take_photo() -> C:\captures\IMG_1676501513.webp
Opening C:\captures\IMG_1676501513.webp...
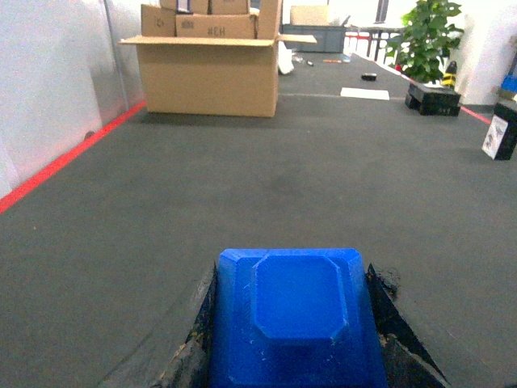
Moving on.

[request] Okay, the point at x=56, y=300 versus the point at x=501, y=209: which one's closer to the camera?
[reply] Going with the point at x=56, y=300.
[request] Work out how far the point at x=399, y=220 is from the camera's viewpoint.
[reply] 614 mm.
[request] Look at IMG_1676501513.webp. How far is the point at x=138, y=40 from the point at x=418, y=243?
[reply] Roughly 984 mm.
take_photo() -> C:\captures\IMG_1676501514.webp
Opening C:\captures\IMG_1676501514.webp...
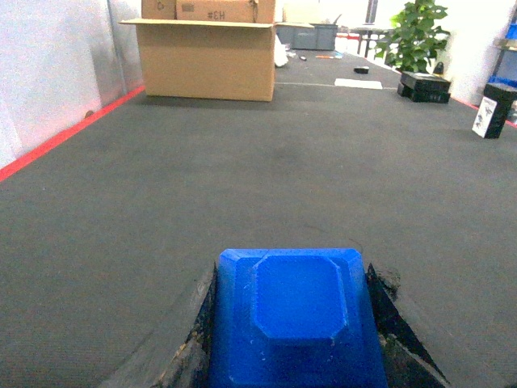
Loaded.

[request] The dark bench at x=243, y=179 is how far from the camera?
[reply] The dark bench at x=243, y=179 sits about 639 mm away.
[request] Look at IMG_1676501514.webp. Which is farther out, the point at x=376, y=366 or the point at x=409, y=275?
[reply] The point at x=409, y=275 is farther.
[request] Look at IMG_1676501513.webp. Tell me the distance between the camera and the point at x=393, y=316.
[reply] Maybe 79 mm.
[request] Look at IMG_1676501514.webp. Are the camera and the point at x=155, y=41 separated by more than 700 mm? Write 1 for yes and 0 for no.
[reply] 1
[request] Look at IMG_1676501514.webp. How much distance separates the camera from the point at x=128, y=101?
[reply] About 1119 mm from the camera.
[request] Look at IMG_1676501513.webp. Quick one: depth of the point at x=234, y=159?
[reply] 841 mm, roughly.
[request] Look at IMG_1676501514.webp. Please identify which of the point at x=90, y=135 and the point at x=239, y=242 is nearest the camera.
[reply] The point at x=239, y=242.
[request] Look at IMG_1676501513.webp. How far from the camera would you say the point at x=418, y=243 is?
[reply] Close to 553 mm.
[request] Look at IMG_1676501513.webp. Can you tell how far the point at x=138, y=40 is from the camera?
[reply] It's roughly 1006 mm from the lens.
